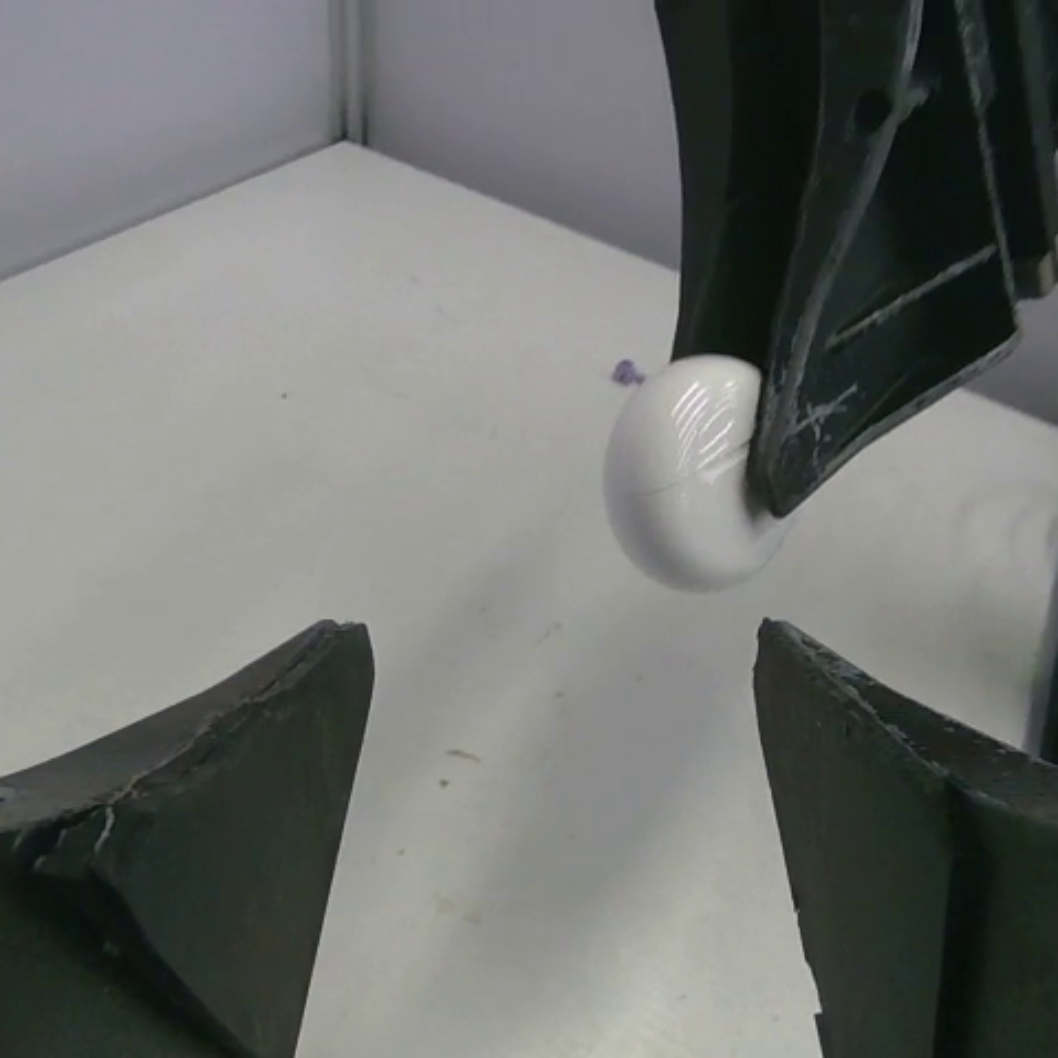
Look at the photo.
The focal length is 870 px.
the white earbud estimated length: 4.5 cm
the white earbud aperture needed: 2.8 cm
